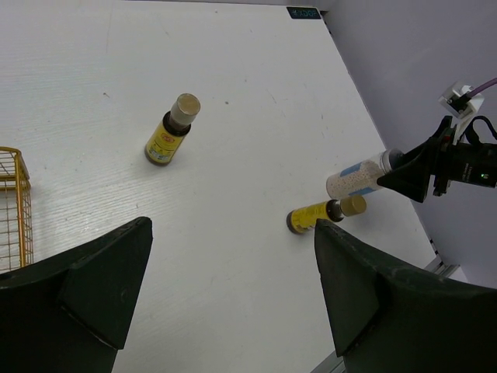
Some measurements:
Prompt: Can you confirm the yellow label located at column 304, row 217 lies to the right of the end effector?
Response: yes

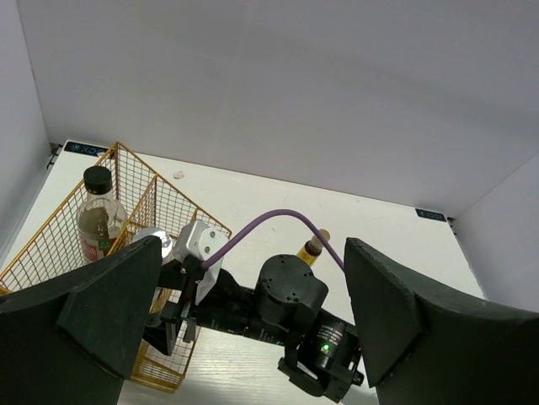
Prompt: Can you confirm the larger bottle located at column 102, row 217 lies to the right of the end effector?
Response: no

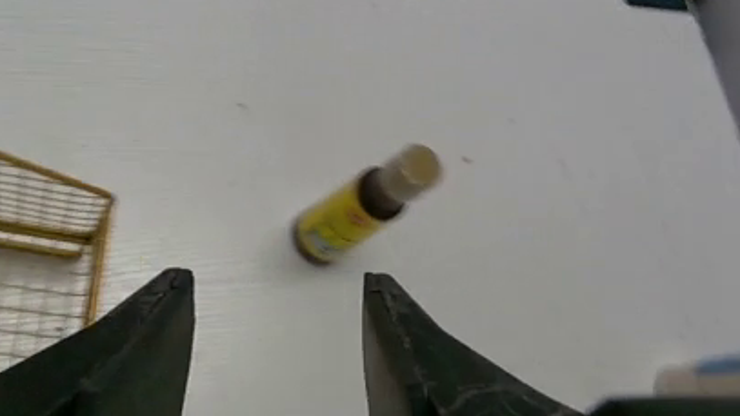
Prompt: Can you confirm the yellow label lies to the right of the end effector?
Response: yes

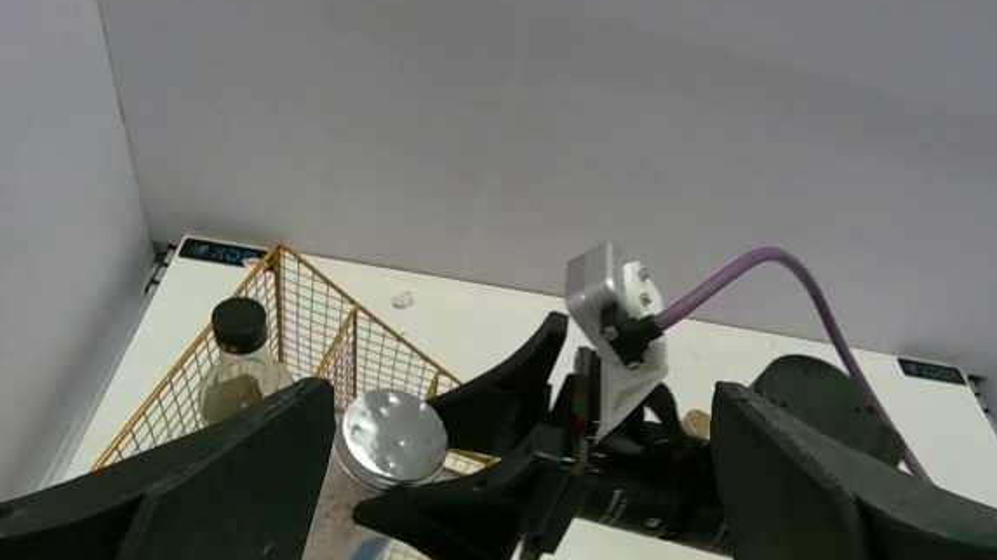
Prompt: Can you confirm the round silver cap lies to the right of the end effector?
Response: no

